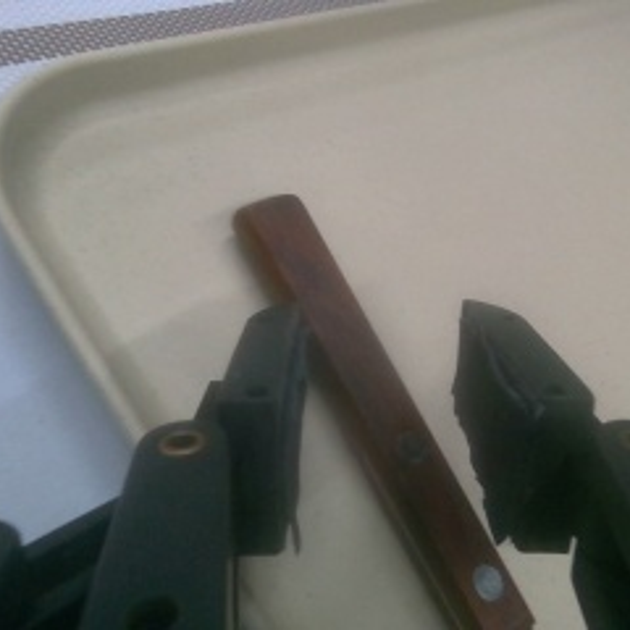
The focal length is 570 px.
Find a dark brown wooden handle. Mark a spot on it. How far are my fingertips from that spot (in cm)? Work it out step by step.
Where the fingertips would meet: at (377, 347), depth ≈ 11.2 cm
Dark brown wooden handle: at (408, 468), depth ≈ 9.0 cm
Forward = object depth − fingertip depth = 9.0 − 11.2 = -2.2 cm
Right of the fingertips ≈ 0.3 cm
Down from the fingertips ≈ 1.8 cm
Total distance = √(forward² + right² + down²) = √((-2.2)² + 0.3² + 1.8²) = 2.9 cm
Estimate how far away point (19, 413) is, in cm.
9.9
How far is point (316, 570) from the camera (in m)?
0.100
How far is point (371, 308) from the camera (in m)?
0.132
